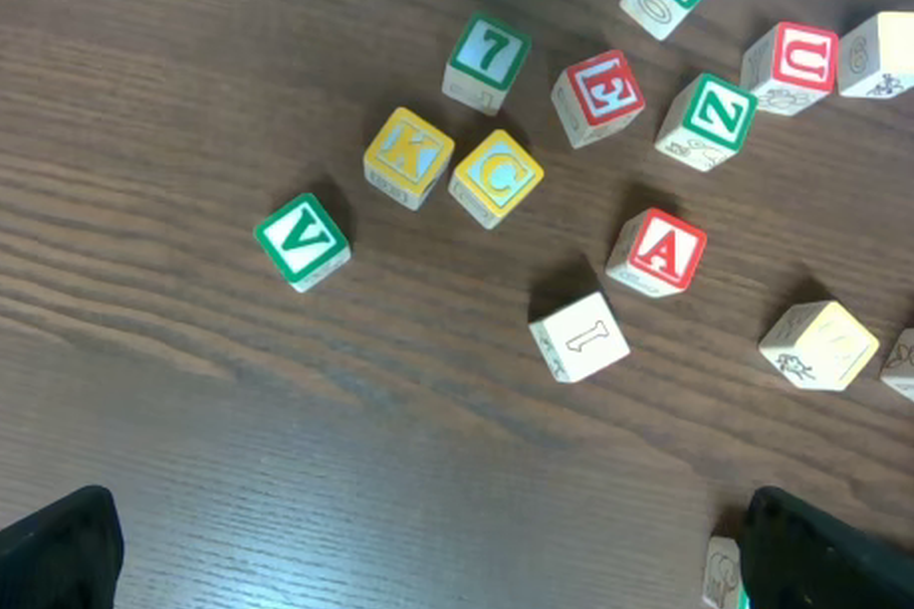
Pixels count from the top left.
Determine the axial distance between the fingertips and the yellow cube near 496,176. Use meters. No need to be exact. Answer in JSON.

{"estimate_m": 0.21}

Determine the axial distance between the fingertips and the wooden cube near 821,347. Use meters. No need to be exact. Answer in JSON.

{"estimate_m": 0.18}

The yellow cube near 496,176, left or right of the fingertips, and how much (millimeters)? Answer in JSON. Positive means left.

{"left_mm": -32}

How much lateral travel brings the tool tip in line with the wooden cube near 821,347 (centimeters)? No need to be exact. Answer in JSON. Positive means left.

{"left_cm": -18}

